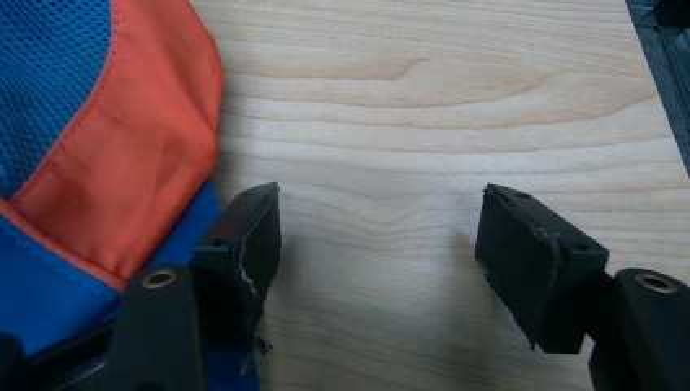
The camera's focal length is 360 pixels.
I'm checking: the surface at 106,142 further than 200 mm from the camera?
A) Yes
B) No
B) No
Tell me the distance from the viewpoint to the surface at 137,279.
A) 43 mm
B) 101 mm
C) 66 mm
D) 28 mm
C) 66 mm
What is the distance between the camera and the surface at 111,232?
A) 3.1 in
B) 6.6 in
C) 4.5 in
A) 3.1 in
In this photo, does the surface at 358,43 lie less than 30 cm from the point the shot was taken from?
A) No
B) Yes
B) Yes
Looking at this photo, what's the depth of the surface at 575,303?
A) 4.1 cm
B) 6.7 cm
B) 6.7 cm
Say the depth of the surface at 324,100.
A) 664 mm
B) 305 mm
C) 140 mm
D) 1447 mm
C) 140 mm
